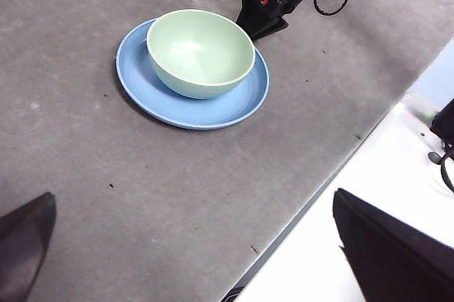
### Estimate the left/right move needed to align the gripper with the blue plate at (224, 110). Measure in centimetres. Round it. Return JSON. Use signs: + is right.
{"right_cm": 3}

### Could you estimate how far the green bowl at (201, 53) is from the fingertips of the gripper in centimetres? Round it. Return JSON.
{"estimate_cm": 41}

### how far do I still have to push forward to be even with the blue plate
Measure in centimetres. Round it. Return JSON.
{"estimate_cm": 33}

